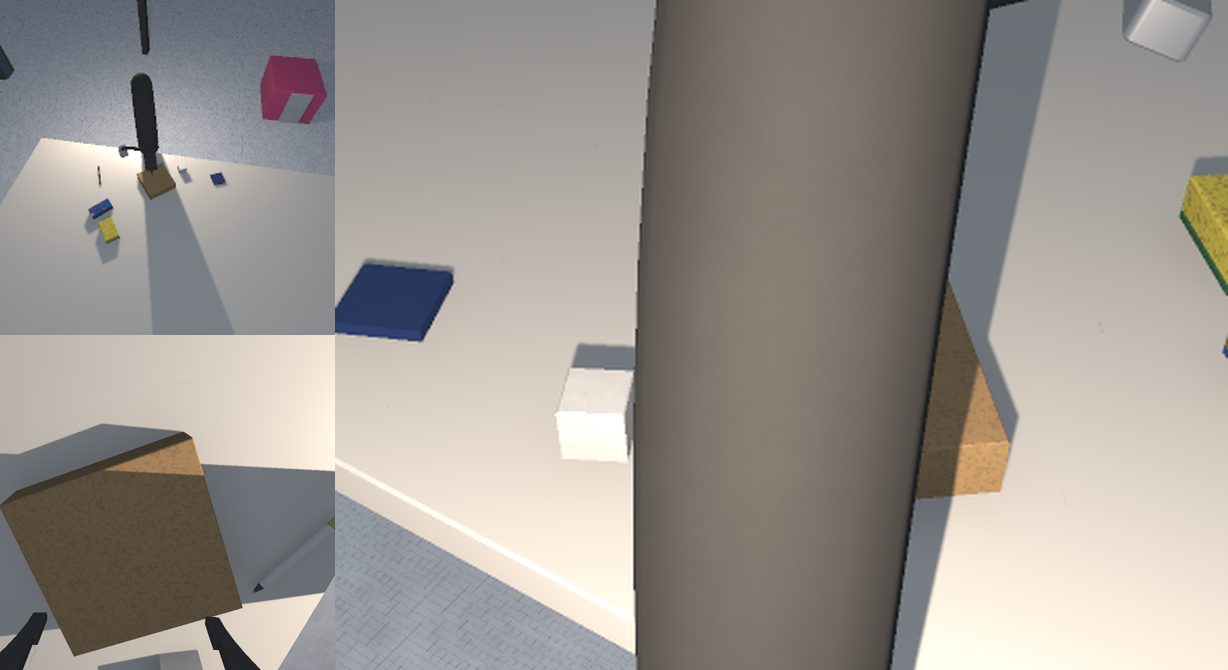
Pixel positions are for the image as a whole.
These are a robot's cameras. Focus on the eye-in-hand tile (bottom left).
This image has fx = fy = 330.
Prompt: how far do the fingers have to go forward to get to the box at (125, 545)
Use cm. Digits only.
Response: 8.5

